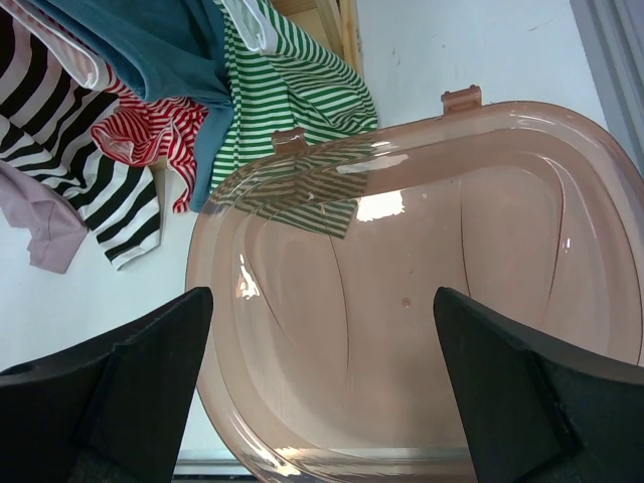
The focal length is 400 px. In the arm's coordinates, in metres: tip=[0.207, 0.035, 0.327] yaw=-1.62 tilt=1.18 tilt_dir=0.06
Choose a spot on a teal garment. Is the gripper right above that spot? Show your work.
Teal garment: at (162, 45)
Where the gripper would land: (400, 342)
Gap right in the image ≈ -0.191 m
Gap up in the image ≈ 0.270 m
Image right, in the arm's axes = (cos(yaw), sin(yaw)) = (cos(-1.62), sin(-1.62)) = (-0.049, -0.999)
Image up, in the arm's axes = (-sin(yaw), cos(yaw)) = (0.999, -0.049)
Move = gap right · image right + gap up · image up = -0.191 · (-0.049, -0.999) + 0.270 · (0.999, -0.049) = (0.279, 0.178) m
New position = tip + move = (0.207, 0.035) + (0.279, 0.178) = (0.486, 0.213) m
Length of the move = √(0.279² + 0.178²) = 0.331 m
Lined up (within 0.02 m)? 0.331 ≥ 0.02, so no
